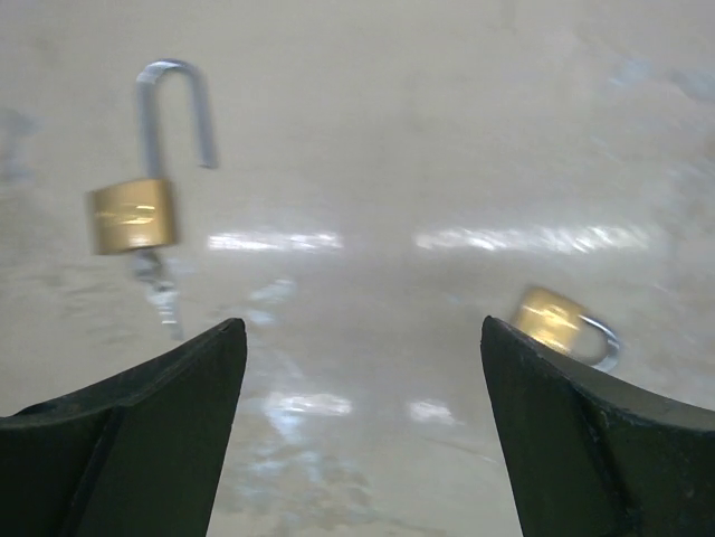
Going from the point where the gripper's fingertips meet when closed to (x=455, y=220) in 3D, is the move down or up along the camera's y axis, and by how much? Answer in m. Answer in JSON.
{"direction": "up", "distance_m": 0.052}

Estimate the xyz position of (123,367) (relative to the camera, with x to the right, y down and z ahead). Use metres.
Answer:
(-0.184, 0.070, 0.330)

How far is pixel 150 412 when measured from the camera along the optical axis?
0.276 feet

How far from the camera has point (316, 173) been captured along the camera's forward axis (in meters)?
0.295

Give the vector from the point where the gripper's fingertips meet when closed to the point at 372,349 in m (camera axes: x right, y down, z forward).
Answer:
(0.005, 0.031, 0.139)

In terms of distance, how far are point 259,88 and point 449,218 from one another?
6.29 inches

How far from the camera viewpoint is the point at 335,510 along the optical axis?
11.59 inches

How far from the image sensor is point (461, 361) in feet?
0.904

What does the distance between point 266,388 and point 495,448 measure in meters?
0.156

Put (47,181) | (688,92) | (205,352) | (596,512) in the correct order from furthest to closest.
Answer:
(47,181) > (688,92) > (205,352) > (596,512)

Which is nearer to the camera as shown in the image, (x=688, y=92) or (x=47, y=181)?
(x=688, y=92)

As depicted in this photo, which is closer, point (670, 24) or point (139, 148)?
point (670, 24)

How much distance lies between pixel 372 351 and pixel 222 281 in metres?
0.117

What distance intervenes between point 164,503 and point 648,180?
28.1 cm

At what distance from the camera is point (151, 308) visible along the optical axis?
324 mm

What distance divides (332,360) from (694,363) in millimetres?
215

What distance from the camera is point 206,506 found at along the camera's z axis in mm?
113

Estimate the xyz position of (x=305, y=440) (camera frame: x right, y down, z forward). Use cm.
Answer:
(-4.1, 11.2, 29.9)

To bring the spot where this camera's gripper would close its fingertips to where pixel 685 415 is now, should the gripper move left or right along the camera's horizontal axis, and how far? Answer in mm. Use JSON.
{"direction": "right", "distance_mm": 50}

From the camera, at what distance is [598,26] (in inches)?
10.11

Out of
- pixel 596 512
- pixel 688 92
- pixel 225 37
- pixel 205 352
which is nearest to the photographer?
pixel 596 512

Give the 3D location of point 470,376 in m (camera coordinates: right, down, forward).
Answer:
(0.065, 0.063, 0.275)

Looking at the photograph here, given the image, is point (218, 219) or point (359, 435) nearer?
point (359, 435)

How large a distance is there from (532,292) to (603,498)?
20.4 cm

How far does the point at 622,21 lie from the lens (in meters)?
0.254

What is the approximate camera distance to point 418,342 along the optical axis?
0.924 ft

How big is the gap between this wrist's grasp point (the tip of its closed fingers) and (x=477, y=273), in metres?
0.144
